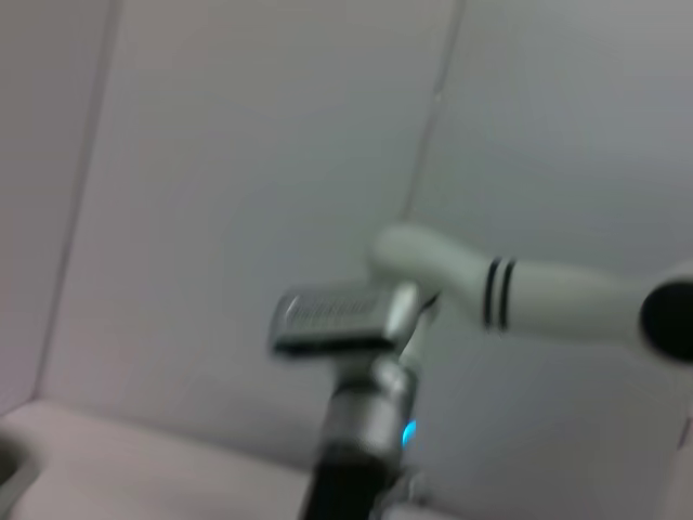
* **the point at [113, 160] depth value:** 0.792 meters
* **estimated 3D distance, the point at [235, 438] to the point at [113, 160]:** 0.377 meters
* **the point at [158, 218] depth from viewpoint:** 0.806 meters
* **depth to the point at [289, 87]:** 0.785 meters
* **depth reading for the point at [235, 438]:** 0.850 meters
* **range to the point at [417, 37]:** 0.782 meters
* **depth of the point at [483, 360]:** 0.837 meters
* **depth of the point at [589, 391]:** 0.836 meters
